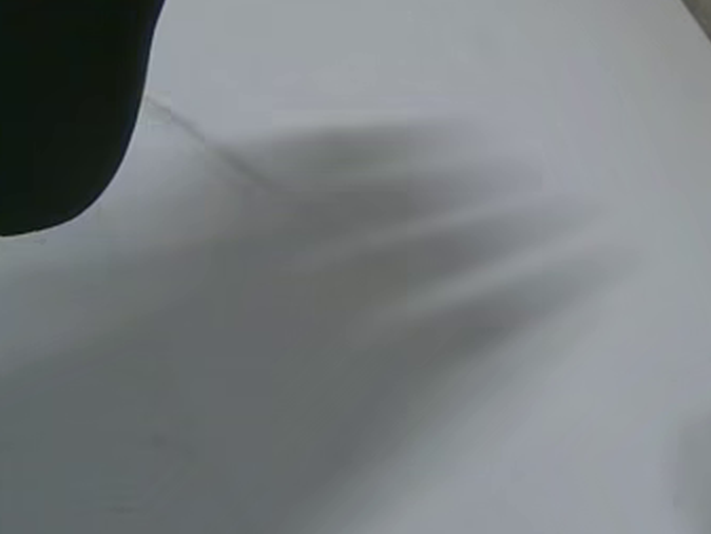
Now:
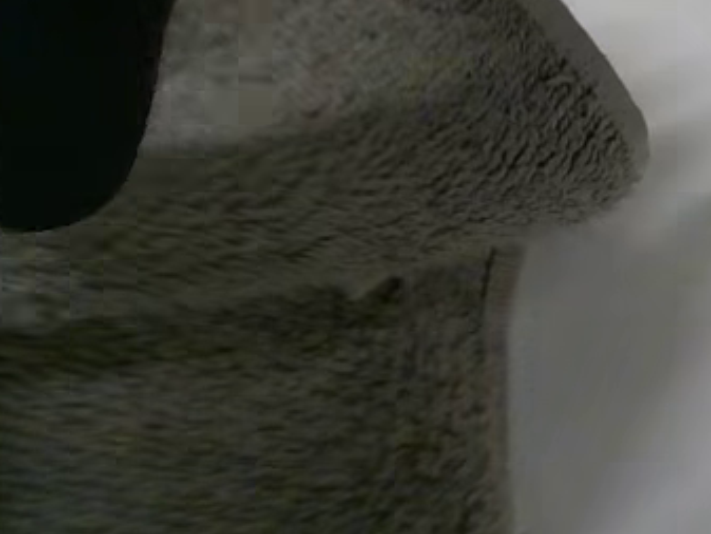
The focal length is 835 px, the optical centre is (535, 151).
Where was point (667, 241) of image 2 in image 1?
[353, 216]
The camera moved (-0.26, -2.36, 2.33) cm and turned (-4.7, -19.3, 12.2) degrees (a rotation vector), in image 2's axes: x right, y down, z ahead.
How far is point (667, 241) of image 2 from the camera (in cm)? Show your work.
Match in image 1: (353, 216)
Lens distortion: small
Without the rotation = (353, 216) rotated by (4.7, 19.3, -12.2) degrees = (646, 153)
Shift in y = 153 - 241 = -88 px
Pixels from centre = 153 - 151 = 2 px
Depth = (focal length × move down - pixels from centre × move ahead) / shift = (835 × (-2.36) - 2 × 2.33) / (-88) = (-1970.6 - 4.66) / (-88) = -1975.26 / (-88) = 22.4 cm
